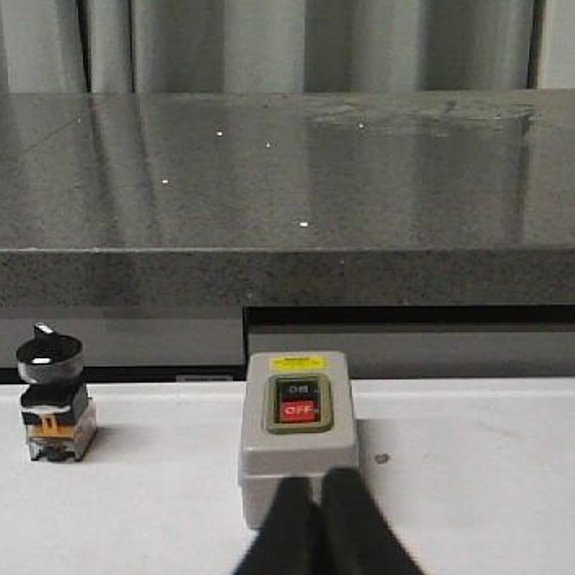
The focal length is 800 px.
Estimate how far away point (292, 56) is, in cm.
107.0
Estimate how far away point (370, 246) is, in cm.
51.8
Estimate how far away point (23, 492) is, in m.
0.436
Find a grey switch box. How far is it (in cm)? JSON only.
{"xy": [297, 416], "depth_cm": 41.2}
